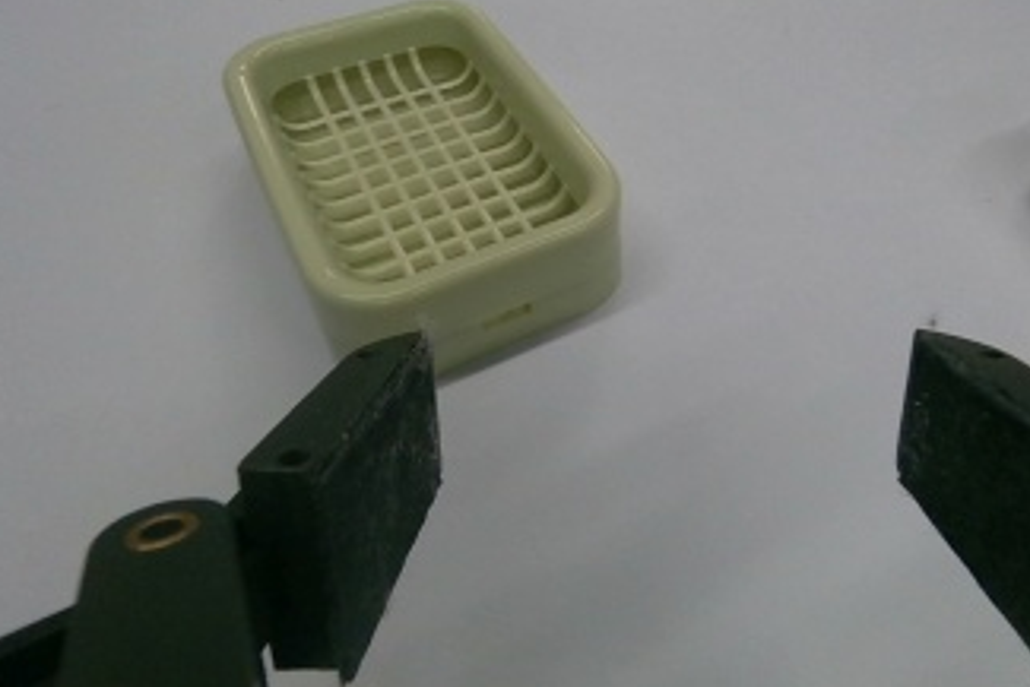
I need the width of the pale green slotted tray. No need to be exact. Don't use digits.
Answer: Eight centimetres.
